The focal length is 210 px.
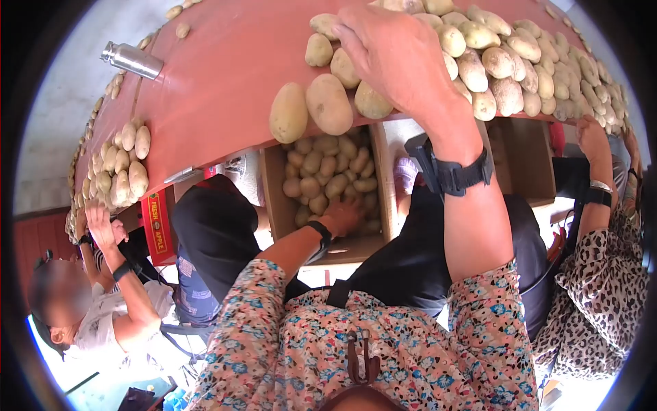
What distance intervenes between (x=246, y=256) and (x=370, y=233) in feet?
1.311

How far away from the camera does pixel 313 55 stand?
26.4 cm

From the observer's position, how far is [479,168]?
0.151 m

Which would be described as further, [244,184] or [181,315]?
[244,184]

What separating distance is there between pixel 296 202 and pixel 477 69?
1.892 ft

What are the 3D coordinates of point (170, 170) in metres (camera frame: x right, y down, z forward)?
(-0.377, -0.109, 0.362)

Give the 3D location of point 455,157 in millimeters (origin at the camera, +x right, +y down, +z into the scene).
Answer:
(101, -52, 153)

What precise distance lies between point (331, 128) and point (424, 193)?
0.174 m

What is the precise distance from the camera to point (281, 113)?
10.01 inches

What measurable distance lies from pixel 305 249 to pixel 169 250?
2.447ft

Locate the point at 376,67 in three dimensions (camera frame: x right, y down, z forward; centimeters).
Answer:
(3.0, -11.4, 12.7)

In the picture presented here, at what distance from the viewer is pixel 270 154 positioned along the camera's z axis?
0.512m

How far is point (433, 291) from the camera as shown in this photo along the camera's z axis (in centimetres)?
28.8

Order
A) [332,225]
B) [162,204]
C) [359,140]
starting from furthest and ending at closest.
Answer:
1. [162,204]
2. [359,140]
3. [332,225]

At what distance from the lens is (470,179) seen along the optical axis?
15.7 centimetres

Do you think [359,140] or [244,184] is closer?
[359,140]

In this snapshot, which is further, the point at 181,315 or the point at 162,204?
the point at 162,204

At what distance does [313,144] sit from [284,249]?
0.318 m

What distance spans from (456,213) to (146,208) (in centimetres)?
97.7

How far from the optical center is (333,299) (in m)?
0.333

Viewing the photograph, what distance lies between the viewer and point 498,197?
0.539 feet

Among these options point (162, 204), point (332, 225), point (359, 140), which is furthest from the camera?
point (162, 204)

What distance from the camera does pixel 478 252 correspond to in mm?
193
